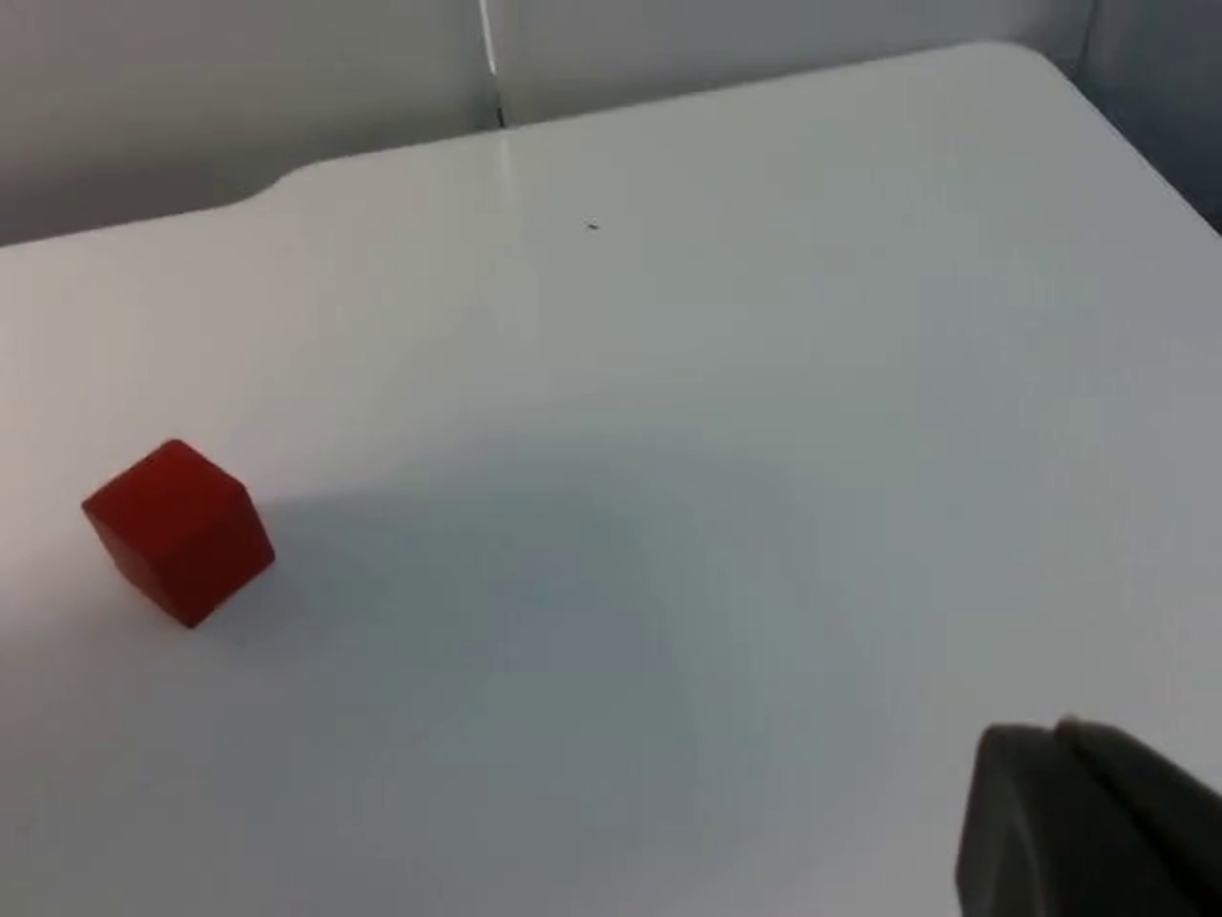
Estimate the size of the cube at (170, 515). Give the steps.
Actual size ≈ 6.8 cm
Endpoints: (132, 467), (234, 593)
Size in the image = √((234 − 132)² + (593 − 467)²) = 162 px
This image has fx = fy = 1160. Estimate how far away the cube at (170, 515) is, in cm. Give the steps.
Depth = focal length × actual size / size in the image = 1160 × 6.8 / 162 = 48.7 cm
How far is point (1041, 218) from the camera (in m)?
0.64
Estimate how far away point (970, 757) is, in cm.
44.3
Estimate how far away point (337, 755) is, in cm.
45.9
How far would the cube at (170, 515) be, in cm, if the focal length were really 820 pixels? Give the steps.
Depth = focal length × actual size / size in the image = 820 × 6.8 / 162 = 34.4 cm
